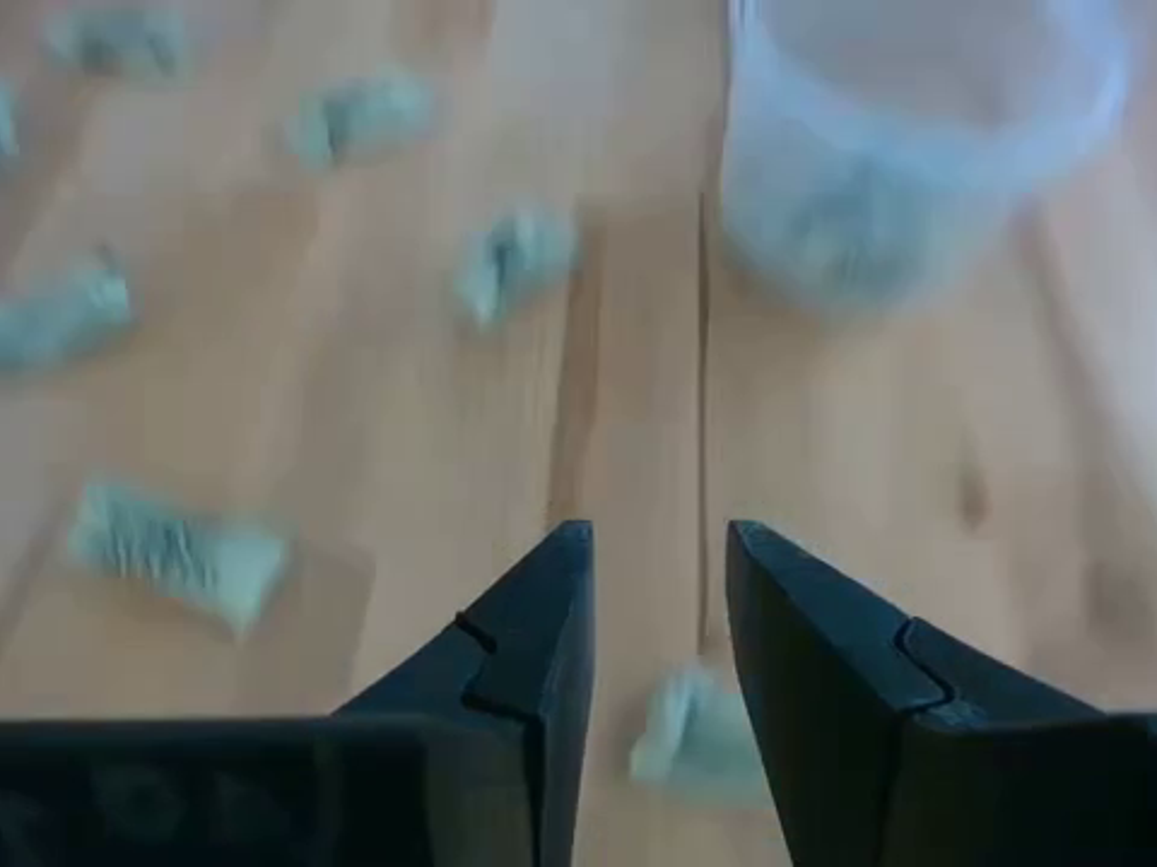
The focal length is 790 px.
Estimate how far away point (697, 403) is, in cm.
24.3
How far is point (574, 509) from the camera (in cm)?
22.2
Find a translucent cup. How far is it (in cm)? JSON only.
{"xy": [835, 215], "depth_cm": 21.3}
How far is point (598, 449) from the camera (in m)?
0.232
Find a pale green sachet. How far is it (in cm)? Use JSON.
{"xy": [208, 557], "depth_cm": 19.9}
